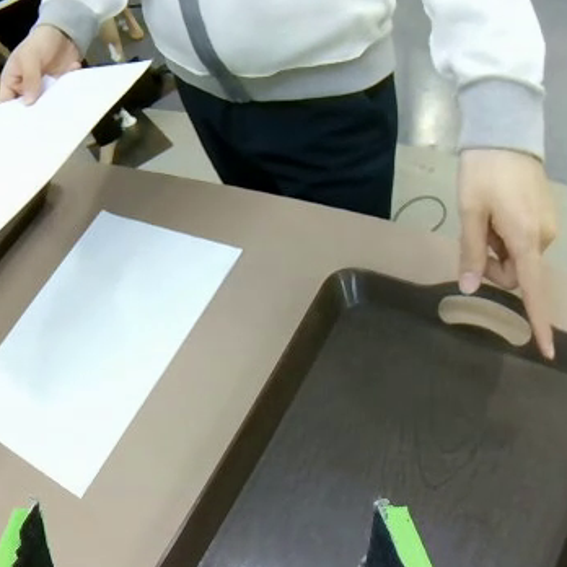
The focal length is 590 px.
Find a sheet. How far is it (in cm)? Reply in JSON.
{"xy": [90, 349], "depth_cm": 60.1}
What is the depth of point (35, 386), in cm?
60.1
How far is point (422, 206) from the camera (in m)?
1.68
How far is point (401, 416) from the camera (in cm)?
45.5
